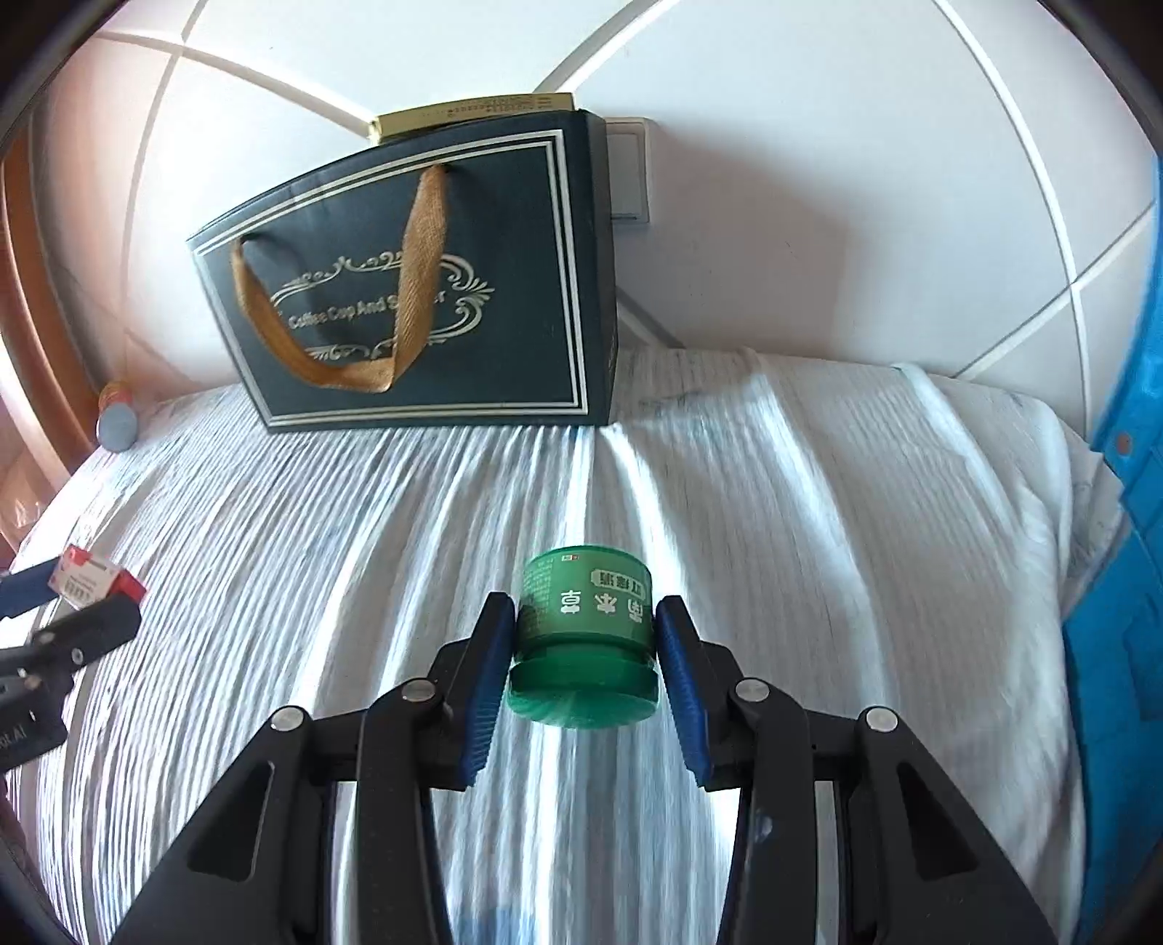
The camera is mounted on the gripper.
I need the 3D location of the green jar in the camera's coordinate frame (x right, y down, z forward). What is it in centimeters?
Answer:
(0.1, 4.3, 10.2)
